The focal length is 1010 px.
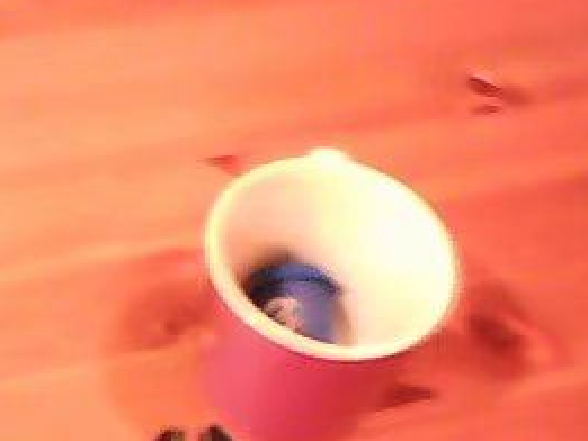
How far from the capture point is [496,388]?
16.75 inches

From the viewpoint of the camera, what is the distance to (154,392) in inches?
15.30

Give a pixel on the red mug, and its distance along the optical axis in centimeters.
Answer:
[323, 298], 39.0 centimeters

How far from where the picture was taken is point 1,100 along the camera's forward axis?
470mm

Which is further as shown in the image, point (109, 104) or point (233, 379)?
point (109, 104)

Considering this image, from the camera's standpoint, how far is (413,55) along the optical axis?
55.2cm

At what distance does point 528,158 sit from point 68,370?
0.835 ft

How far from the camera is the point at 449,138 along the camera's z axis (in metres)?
0.516

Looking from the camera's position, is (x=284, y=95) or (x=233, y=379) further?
(x=284, y=95)

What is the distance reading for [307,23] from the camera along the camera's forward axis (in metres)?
0.552

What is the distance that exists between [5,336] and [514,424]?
0.668 feet

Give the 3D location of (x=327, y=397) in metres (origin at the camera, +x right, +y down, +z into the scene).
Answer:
(0.011, 0.059, 0.344)

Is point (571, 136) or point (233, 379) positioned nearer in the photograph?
point (233, 379)

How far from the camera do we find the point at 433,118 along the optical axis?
52.3cm

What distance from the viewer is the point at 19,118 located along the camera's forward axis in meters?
0.465

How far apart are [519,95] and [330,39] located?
0.331 ft

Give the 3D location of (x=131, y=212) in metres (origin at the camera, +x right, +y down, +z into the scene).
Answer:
(-0.071, -0.004, 0.444)

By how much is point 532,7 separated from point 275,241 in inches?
11.06
